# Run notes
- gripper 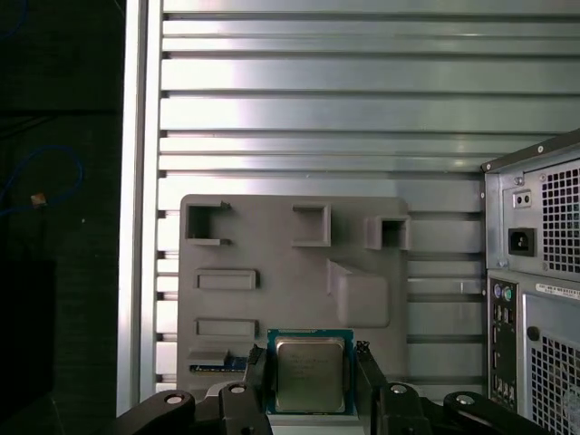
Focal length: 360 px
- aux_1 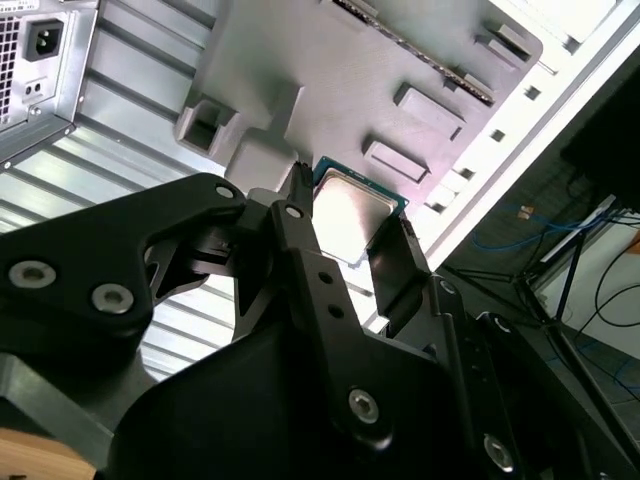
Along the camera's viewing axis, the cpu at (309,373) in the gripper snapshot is 151 millimeters out.
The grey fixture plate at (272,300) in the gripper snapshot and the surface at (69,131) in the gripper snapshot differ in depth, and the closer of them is the grey fixture plate at (272,300) in the gripper snapshot.
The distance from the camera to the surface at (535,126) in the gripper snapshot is 352 millimeters.
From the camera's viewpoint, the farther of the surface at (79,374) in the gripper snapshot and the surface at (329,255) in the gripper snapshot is the surface at (79,374) in the gripper snapshot.
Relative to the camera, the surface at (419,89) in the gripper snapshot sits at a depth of 354 millimeters.
